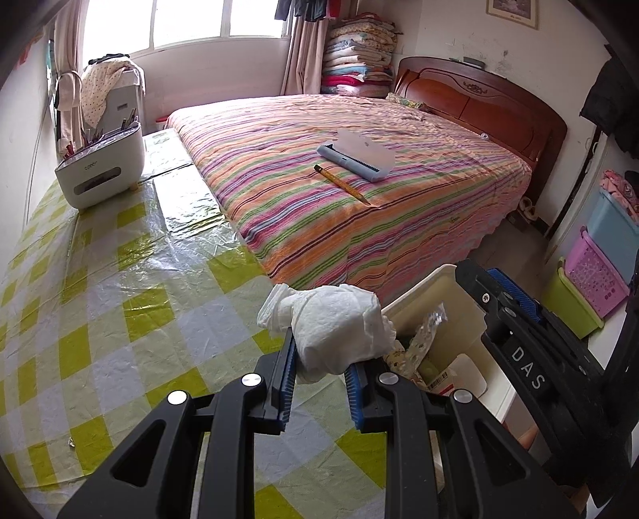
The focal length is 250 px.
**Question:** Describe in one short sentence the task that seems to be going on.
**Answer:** The gripper seems to be moving a crumpled white item into or out of a bin.

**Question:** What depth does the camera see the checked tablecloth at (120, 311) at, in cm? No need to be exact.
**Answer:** about 20 cm

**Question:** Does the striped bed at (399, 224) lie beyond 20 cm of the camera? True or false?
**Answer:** true

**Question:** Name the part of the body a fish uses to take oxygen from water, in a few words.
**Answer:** Its gills

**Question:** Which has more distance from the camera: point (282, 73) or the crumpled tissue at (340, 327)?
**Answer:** point (282, 73)

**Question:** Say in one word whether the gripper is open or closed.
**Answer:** Closed

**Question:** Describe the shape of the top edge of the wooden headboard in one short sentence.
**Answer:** The headboard's top edge is curved in a gentle arch.

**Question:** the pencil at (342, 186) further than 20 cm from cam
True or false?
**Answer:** true

